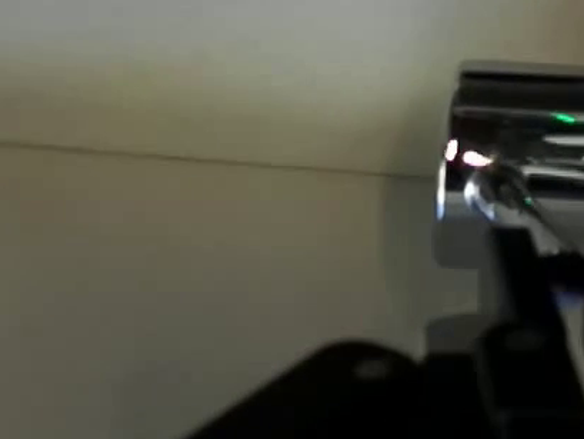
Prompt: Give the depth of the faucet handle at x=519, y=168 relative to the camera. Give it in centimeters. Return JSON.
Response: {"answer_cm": 22.3}

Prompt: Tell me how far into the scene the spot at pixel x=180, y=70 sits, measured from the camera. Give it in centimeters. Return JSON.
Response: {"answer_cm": 28.2}

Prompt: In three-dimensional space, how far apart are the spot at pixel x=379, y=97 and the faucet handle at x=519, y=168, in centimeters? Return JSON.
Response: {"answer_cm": 8.0}

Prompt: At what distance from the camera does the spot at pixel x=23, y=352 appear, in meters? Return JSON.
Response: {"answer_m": 0.243}

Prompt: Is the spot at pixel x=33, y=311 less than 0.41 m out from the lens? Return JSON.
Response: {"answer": true}

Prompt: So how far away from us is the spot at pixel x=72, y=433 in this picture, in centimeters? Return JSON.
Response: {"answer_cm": 23.0}

